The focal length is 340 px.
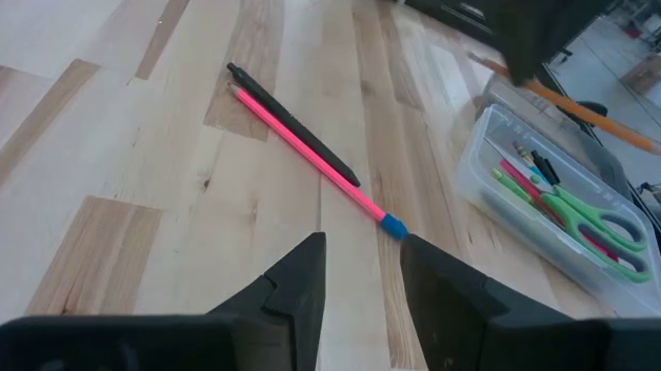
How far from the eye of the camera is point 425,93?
16.14 inches

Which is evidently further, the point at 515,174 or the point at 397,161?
the point at 515,174

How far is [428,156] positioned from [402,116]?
5.4cm

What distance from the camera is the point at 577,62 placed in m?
4.083

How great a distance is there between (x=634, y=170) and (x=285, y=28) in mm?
3777

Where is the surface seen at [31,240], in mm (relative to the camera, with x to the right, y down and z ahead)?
(-139, 25, 158)

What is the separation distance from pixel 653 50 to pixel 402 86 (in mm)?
6003

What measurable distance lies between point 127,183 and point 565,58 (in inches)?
196.85

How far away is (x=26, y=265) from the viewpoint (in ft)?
0.499

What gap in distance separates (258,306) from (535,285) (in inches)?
11.88

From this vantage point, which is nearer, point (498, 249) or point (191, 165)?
point (191, 165)

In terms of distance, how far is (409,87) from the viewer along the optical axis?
0.400 meters

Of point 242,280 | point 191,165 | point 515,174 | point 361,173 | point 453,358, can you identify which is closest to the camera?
point 453,358

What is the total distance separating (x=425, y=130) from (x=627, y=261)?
21.5 cm

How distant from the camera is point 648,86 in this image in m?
4.023

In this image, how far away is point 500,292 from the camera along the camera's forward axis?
0.219 ft

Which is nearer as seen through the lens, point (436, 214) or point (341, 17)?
point (436, 214)

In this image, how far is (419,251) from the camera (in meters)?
0.090

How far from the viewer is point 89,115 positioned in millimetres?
208

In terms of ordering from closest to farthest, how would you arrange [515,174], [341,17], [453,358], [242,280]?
[453,358] → [242,280] → [515,174] → [341,17]

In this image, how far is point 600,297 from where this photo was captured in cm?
30.7

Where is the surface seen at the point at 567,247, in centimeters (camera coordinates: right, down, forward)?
(20.1, 5.2, 28.5)

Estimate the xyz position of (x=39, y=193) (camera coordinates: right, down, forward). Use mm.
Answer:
(-146, 4, 171)
